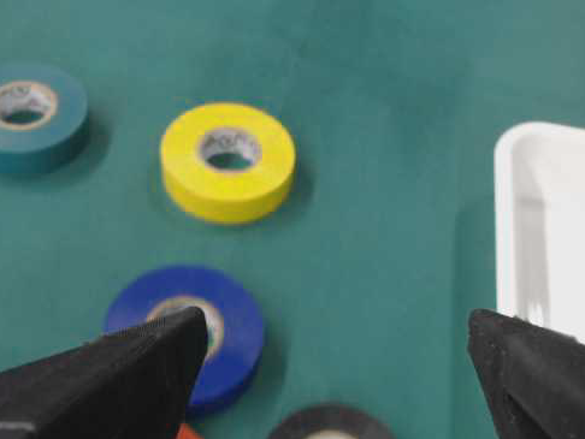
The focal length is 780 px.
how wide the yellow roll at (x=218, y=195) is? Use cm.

about 7.1 centimetres

